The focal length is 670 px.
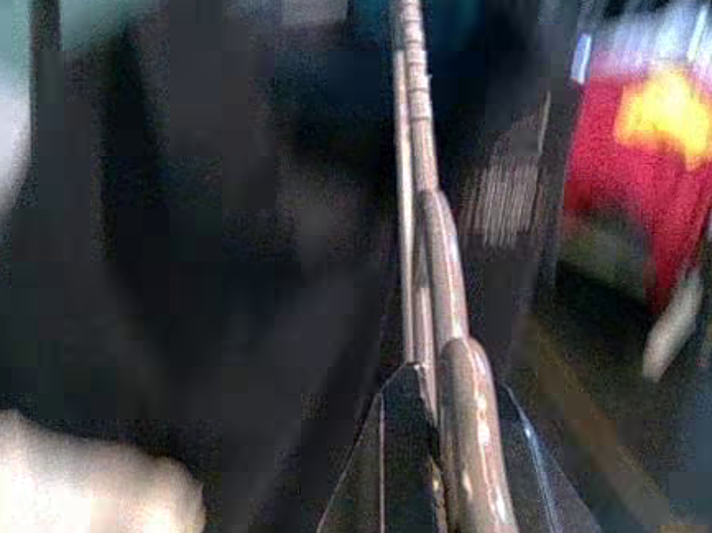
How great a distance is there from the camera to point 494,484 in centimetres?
6.9

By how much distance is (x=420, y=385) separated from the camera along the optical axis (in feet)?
0.293

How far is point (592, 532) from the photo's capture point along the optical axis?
0.070 metres

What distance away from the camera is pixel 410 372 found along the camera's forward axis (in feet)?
0.302

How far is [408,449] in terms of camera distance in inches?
3.04

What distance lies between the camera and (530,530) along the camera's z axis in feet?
0.215
